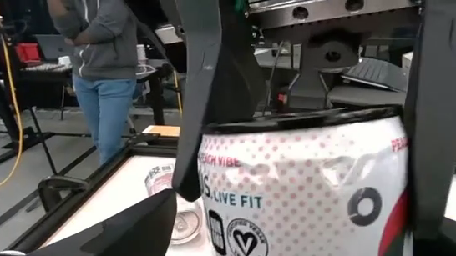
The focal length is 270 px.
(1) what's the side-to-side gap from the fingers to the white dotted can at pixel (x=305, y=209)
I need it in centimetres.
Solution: 0.5 cm right
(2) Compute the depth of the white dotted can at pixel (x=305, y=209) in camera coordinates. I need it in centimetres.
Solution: 6.0 cm
